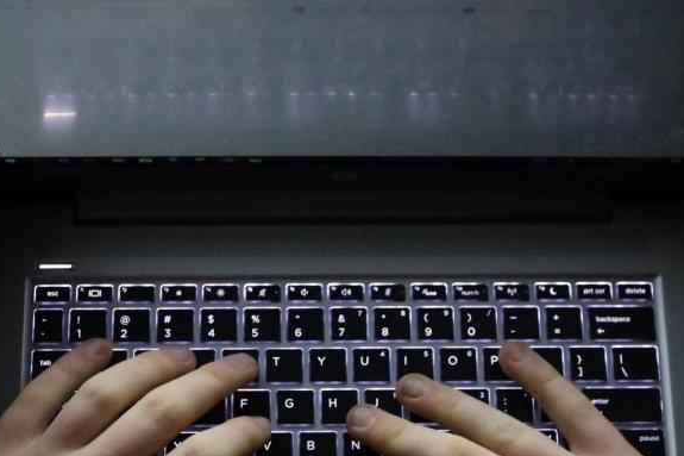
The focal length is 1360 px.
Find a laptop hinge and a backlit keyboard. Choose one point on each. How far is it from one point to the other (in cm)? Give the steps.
Laptop hinge: pixel (344, 205), depth ≈ 60.0 cm
Backlit keyboard: pixel (368, 353), depth ≈ 58.9 cm
Gap in the image plane ≈ 6.7 cm
Depth gap = 60.0 - 58.9 = 1.1 cm
Straight-line distance = √(gap in the image plane² + depth gap²) = √(6.7² + 1.1²) = 6.8 cm
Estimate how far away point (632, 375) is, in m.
0.594
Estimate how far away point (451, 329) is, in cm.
59.3
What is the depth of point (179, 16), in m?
0.520
